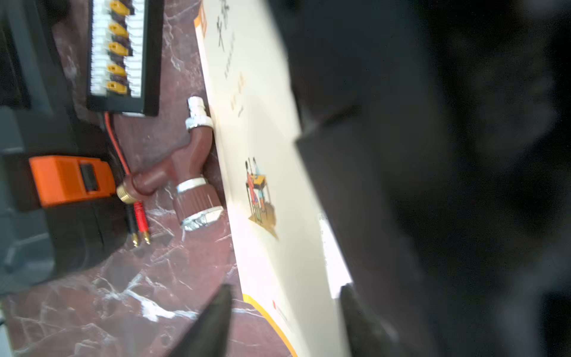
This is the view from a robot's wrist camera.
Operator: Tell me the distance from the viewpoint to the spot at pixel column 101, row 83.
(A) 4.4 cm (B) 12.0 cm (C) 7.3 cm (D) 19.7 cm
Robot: D
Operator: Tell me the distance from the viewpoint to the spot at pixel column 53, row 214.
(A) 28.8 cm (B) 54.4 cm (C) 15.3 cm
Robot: C
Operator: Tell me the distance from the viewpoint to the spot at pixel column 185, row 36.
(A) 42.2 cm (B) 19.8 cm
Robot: B
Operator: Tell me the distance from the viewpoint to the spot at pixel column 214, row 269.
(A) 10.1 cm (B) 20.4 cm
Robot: B
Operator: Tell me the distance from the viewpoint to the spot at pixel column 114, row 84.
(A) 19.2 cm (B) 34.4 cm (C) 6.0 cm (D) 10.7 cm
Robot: A
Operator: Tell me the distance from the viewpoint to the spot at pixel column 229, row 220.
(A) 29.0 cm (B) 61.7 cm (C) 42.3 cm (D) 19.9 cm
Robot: D
